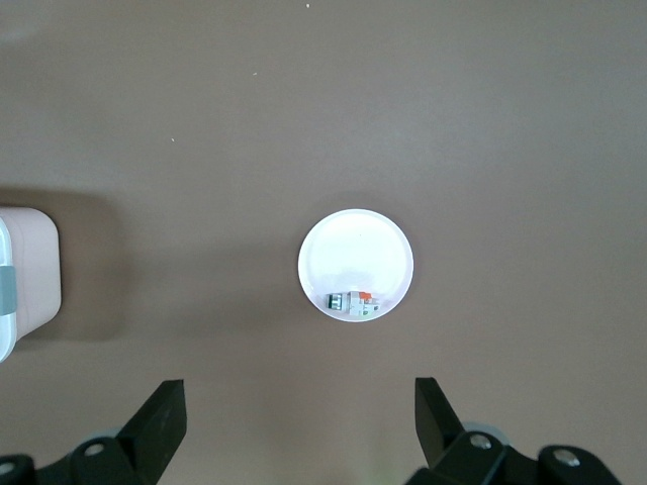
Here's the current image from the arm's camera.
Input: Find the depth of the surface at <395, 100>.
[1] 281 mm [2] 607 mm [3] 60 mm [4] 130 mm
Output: 2
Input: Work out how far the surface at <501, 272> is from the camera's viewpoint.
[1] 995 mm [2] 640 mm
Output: 2
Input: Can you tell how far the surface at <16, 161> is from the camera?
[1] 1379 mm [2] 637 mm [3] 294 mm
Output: 2
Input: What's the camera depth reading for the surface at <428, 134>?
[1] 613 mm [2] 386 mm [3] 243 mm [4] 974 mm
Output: 1
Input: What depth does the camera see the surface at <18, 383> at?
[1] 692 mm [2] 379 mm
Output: 1
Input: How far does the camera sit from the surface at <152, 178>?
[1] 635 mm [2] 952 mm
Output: 1
